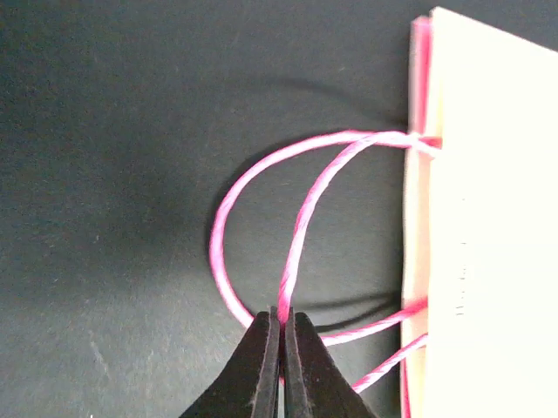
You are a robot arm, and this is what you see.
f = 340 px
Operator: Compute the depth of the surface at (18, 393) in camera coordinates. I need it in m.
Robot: 0.117 metres.
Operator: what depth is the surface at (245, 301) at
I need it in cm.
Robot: 14.2 centimetres.
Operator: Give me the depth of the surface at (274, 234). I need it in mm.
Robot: 144 millimetres.
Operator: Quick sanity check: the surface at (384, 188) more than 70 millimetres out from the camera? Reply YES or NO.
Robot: YES.
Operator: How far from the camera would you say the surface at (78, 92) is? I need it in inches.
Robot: 4.5 inches.
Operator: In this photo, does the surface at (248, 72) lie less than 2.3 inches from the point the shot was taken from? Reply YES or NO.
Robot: NO.
